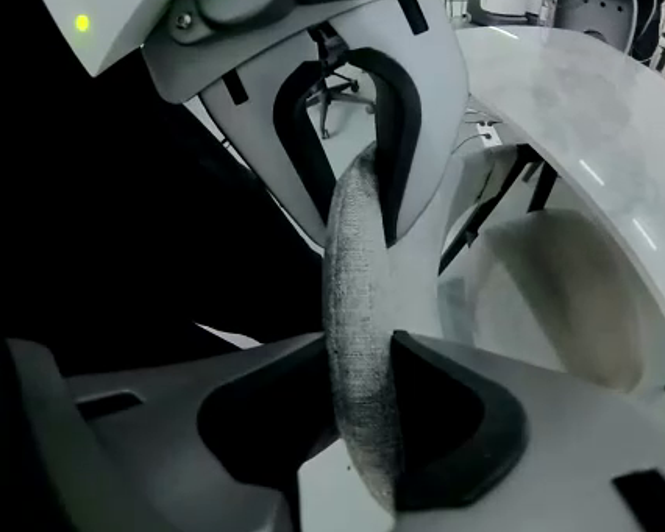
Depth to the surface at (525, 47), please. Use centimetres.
22.8 centimeters
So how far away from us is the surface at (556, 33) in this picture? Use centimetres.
23.8 centimeters
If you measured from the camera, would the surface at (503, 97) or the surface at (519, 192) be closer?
the surface at (503, 97)
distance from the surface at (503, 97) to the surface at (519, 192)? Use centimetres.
101.2 centimeters
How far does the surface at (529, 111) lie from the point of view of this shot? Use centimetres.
17.2 centimeters
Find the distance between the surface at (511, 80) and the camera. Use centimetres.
20.0 centimeters
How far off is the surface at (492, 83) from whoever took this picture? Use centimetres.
20.5 centimeters
